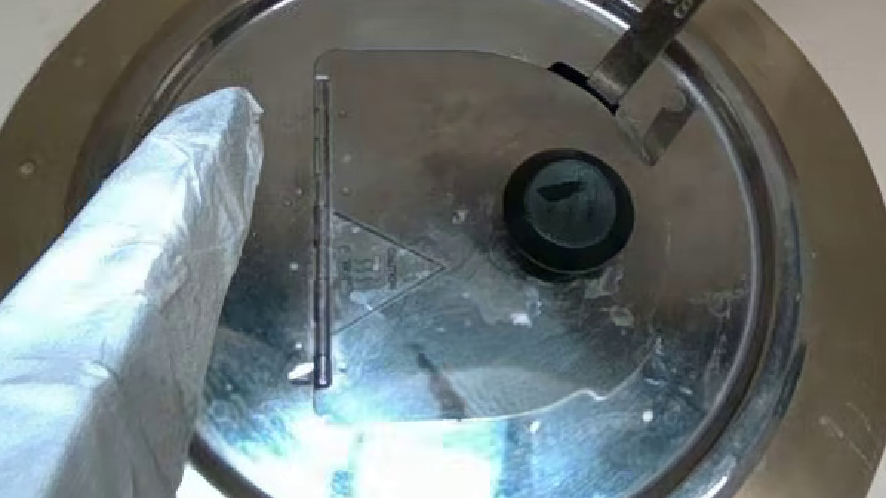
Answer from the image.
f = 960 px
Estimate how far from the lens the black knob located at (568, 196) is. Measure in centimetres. 31.6 centimetres.
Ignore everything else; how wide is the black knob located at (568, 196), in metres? 0.043 metres.
